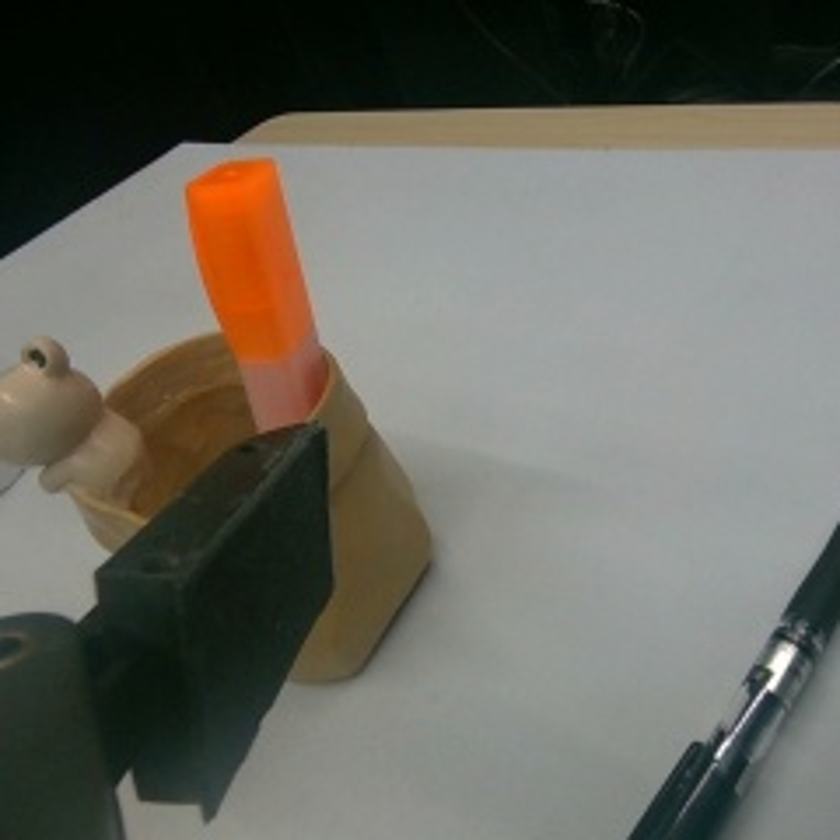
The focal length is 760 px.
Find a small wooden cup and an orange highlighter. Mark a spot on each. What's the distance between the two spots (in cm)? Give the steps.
Small wooden cup: pixel (180, 393), depth ~ 21.8 cm
Orange highlighter: pixel (236, 204), depth ~ 15.6 cm
Gap in the image plane ~ 5.5 cm
Depth gap = 21.8 - 15.6 = 6.2 cm
Total distance = sqrt(gap in the image plane**2 + depth gap**2) = sqrt(5.5**2 + 6.2**2) = 8.3 cm
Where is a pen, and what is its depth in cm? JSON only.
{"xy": [701, 792], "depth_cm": 15.9}
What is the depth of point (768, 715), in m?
0.17
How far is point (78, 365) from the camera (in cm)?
38.7
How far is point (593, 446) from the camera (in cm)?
25.3
